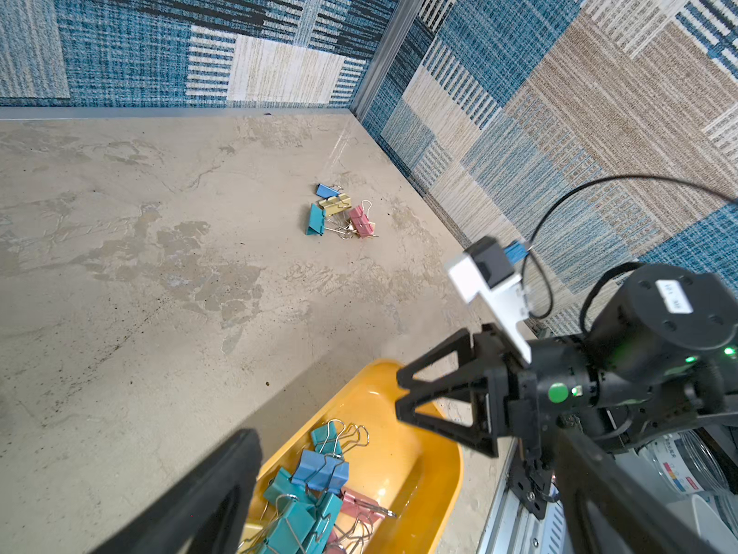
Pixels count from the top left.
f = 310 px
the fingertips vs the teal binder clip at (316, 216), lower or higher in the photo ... lower
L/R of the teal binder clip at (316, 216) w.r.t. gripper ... left
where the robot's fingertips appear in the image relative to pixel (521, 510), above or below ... above
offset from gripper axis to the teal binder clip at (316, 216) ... left: 15.2 cm, then down: 6.7 cm
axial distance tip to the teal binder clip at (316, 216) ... 41.7 cm
